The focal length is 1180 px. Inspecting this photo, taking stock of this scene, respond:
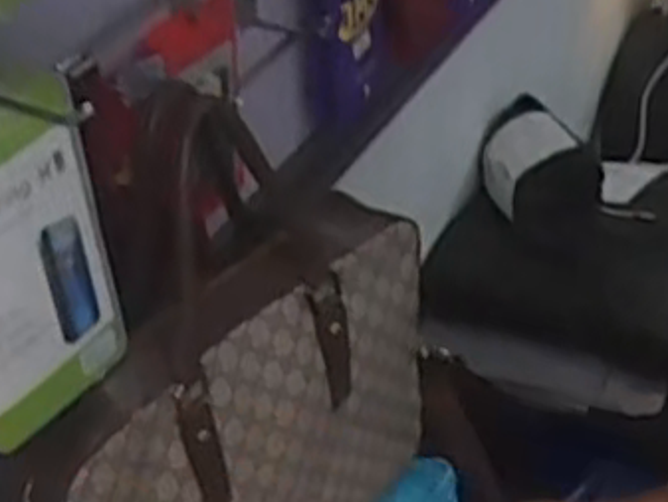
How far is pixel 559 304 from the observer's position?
1.275m

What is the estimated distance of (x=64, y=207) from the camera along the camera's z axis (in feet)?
1.758

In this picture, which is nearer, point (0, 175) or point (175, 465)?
point (0, 175)

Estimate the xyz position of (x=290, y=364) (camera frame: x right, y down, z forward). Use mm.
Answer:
(-28, 73, 766)

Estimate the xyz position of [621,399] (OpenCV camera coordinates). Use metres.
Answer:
(0.300, 0.155, 1.214)

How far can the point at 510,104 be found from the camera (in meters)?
1.317

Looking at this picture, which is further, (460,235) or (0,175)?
(460,235)

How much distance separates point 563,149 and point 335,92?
48.5cm

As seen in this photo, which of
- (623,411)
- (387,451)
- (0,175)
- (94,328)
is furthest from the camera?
(623,411)

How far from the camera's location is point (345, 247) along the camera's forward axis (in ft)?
2.578

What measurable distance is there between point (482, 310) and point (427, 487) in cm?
30.6

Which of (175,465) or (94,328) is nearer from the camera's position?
(94,328)

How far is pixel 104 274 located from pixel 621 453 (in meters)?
0.880

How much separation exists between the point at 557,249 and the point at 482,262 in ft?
0.278

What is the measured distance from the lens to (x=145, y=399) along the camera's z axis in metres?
0.670

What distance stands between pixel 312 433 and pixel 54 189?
333 millimetres

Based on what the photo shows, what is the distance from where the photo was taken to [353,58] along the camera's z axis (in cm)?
88.2

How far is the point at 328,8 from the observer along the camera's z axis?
0.831m

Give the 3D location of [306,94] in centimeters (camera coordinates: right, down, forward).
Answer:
(-2.0, -11.5, 87.9)

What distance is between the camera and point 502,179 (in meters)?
1.314

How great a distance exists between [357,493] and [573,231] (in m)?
0.516

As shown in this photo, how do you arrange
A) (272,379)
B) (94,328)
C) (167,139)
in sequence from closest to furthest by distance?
1. (94,328)
2. (167,139)
3. (272,379)

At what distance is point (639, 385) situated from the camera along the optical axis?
48.36 inches
